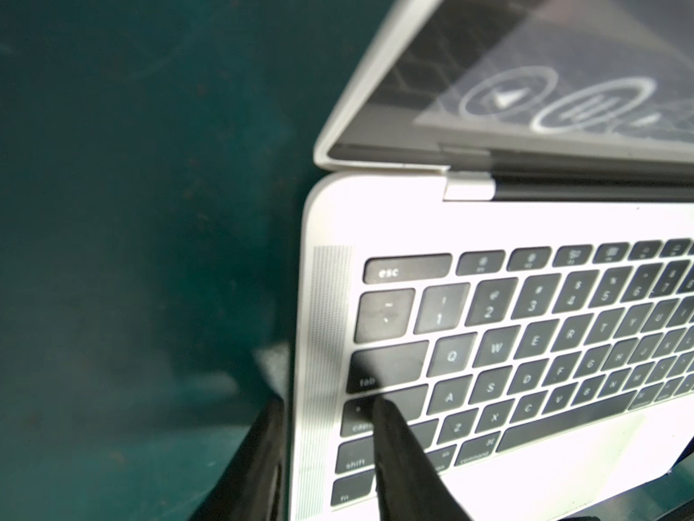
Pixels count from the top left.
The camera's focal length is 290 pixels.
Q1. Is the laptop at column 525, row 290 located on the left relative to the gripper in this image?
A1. no

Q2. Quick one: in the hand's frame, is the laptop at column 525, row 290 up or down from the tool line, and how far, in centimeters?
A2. 3.5 cm up

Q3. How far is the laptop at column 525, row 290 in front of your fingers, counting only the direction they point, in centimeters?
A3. about 1.8 cm

